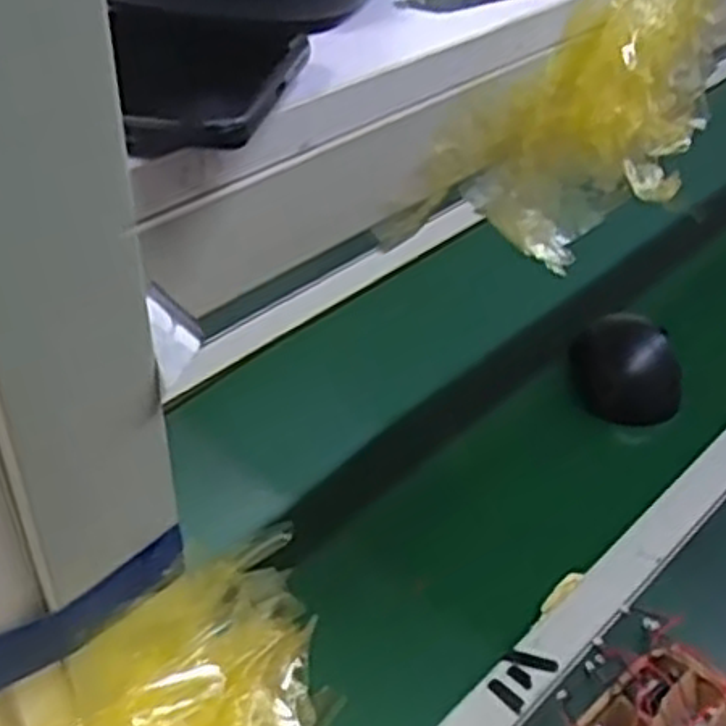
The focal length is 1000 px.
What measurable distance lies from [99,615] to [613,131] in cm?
26.4

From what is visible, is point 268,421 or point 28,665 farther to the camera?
point 268,421

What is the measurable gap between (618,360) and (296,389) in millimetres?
326

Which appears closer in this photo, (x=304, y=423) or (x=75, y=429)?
(x=75, y=429)

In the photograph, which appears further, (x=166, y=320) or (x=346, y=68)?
(x=346, y=68)

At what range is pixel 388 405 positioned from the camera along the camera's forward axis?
0.939 meters

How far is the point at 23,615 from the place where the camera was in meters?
0.260

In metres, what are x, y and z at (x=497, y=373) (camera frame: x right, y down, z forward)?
(0.133, 0.010, 0.973)

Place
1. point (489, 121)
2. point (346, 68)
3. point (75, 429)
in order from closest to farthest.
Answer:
point (75, 429) < point (346, 68) < point (489, 121)

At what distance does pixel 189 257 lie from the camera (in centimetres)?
28.7

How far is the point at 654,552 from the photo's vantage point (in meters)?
0.829

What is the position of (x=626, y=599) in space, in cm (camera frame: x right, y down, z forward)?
(21.5, 19.3, 79.8)

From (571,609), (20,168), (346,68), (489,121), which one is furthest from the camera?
(571,609)

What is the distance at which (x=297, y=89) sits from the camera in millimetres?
304

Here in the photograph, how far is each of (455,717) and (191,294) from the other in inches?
20.26

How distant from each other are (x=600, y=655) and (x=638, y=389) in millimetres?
318

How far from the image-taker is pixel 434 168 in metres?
0.361

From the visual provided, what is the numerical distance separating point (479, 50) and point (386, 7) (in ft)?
0.137

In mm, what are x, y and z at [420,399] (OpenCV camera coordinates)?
(54, 34, 936)

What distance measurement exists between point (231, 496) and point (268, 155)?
571 mm

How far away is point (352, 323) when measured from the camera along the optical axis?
112.5 cm

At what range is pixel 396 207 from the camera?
357mm

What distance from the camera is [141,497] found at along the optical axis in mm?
263
